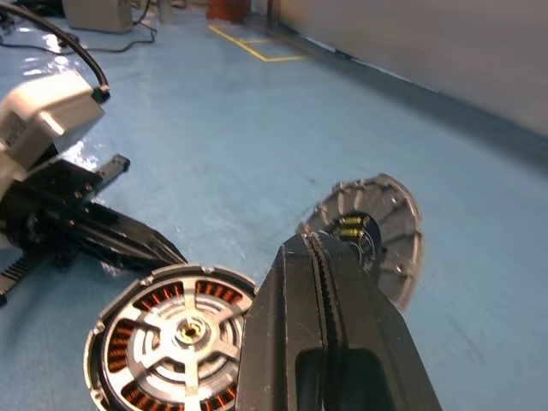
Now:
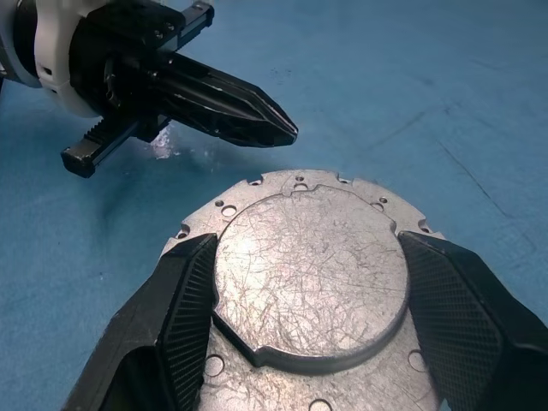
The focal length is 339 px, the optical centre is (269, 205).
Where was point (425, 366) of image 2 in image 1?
out of view
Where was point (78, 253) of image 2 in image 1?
out of view
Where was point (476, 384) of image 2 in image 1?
on the gripper
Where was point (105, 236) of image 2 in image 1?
[22, 348]
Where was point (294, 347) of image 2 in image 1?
out of view
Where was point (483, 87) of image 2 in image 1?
hidden
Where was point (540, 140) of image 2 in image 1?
hidden
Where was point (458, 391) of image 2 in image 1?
on the gripper
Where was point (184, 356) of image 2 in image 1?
on the gripper
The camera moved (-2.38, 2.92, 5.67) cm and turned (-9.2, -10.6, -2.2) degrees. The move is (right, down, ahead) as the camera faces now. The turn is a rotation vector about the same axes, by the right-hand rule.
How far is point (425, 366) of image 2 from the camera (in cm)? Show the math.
Same point in image 1: out of view, so can't triangulate
Depth by eye ~ 8.1 cm
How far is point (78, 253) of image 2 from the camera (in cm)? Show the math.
Same point in image 1: out of view, so can't triangulate
Depth by eye ~ 17.3 cm
